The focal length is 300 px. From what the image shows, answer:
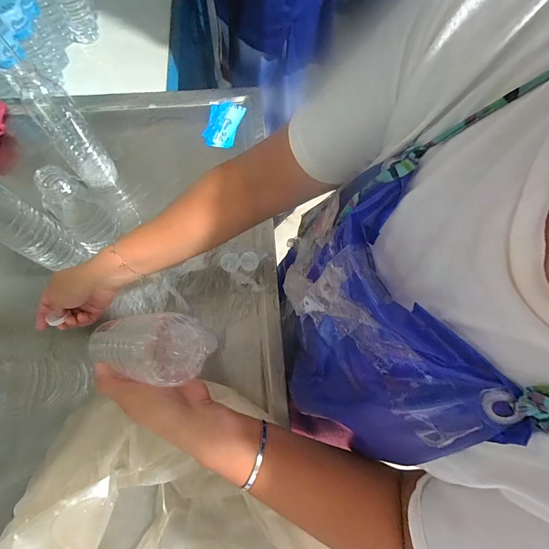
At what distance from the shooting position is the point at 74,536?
282 millimetres

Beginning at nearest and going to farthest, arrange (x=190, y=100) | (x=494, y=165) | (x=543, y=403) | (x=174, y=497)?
(x=543, y=403) → (x=494, y=165) → (x=174, y=497) → (x=190, y=100)

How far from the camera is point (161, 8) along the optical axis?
0.862m

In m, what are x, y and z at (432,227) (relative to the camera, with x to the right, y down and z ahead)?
(0.095, -0.028, 0.189)

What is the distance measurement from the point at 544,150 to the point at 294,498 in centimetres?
28.9

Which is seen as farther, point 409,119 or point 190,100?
point 190,100

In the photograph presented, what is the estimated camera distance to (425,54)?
18.5 cm

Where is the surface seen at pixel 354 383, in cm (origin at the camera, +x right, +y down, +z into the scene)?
(6.2, 8.7, 24.1)

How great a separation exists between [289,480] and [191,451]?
0.288ft

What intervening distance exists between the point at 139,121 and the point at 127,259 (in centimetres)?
37.0

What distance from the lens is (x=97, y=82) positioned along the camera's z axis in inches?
27.76

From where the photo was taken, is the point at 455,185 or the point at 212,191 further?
the point at 212,191

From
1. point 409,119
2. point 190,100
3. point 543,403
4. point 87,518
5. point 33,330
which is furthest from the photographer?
point 190,100

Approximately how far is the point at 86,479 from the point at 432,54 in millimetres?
481

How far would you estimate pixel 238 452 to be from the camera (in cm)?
25.6

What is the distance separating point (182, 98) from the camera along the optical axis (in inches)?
23.86

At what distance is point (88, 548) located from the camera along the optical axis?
291 millimetres

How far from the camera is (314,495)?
0.255m

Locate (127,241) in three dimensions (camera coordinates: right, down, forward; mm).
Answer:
(-181, -40, 353)

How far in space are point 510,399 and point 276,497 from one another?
19.9 cm

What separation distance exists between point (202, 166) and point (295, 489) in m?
0.528

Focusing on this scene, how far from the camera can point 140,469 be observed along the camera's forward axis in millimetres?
342

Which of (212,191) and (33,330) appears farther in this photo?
(33,330)
